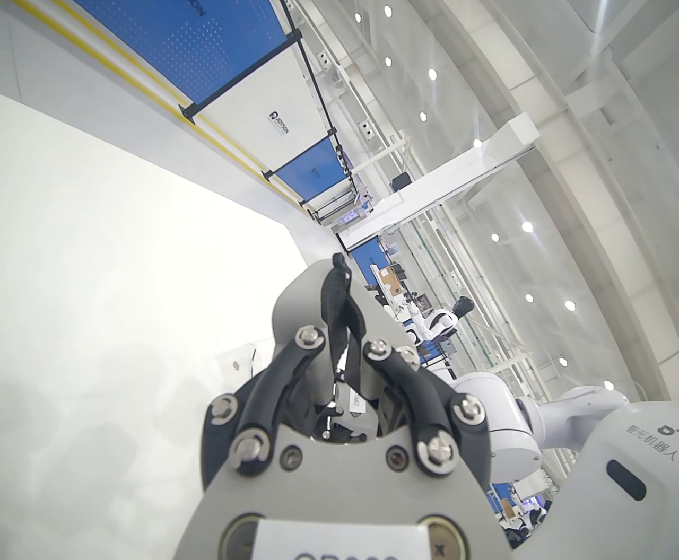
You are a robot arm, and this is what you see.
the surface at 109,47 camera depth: 5 feet
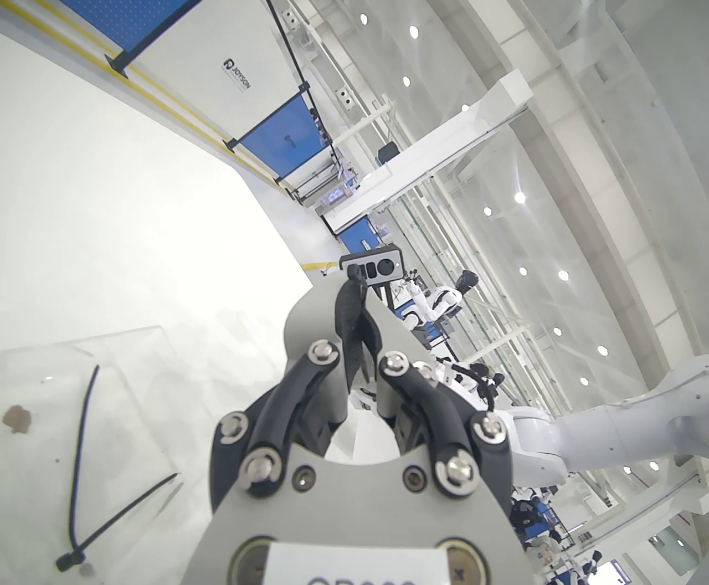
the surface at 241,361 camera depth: 1 foot
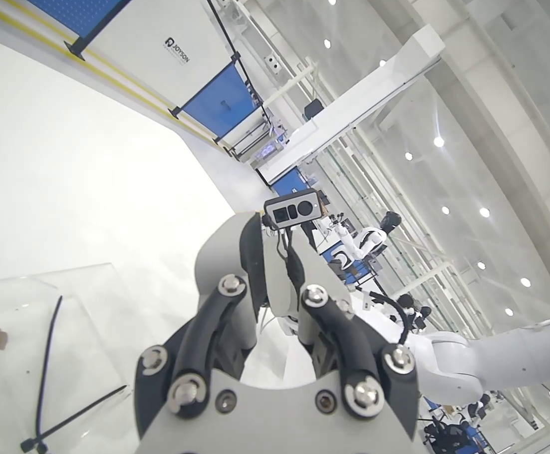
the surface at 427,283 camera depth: 18 feet
